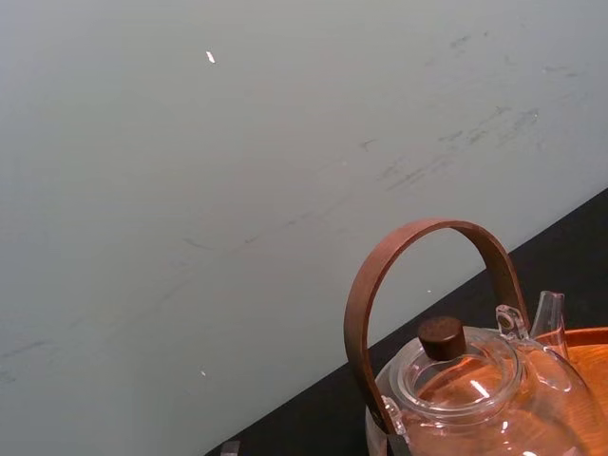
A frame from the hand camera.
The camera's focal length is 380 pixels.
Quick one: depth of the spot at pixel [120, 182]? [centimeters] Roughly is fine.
36 cm
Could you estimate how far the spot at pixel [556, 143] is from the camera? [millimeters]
489 mm
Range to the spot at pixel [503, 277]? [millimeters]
223 mm
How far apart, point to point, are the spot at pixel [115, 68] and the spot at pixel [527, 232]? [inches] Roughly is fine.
20 in
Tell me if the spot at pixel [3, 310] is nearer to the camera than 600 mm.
Yes
